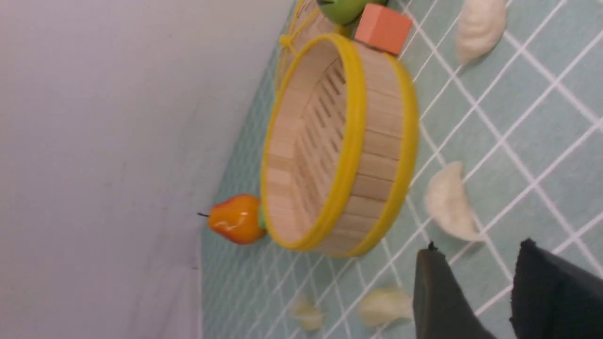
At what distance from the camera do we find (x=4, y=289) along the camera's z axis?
49.19 inches

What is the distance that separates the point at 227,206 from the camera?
67.9 cm

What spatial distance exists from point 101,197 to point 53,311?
0.59 metres

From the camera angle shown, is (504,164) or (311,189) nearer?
(504,164)

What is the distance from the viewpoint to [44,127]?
2.937ft

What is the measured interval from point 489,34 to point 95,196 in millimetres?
1019

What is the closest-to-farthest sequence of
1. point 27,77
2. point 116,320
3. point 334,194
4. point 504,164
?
point 504,164
point 334,194
point 27,77
point 116,320

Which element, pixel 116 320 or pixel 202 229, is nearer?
pixel 202 229

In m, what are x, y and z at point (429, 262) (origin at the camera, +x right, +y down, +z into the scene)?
(0.028, 0.020, 0.100)

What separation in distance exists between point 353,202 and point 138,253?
1.07 m

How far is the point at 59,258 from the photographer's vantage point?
3.958 feet

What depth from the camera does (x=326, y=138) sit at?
0.47 metres

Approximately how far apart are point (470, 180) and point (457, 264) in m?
0.06

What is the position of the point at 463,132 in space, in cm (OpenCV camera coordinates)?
(11.3, -3.4, 31.7)

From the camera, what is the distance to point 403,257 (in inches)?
14.12

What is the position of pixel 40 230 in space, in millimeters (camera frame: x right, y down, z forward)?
(-702, 139, 1116)

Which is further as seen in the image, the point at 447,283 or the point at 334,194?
the point at 334,194

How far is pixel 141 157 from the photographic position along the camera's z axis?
99.5 cm

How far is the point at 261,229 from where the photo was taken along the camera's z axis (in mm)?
680

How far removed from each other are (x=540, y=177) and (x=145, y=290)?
4.539 ft

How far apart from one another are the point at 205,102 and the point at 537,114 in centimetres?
75.5

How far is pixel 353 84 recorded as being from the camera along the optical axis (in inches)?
13.82

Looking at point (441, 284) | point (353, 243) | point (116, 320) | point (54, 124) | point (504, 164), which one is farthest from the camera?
point (116, 320)
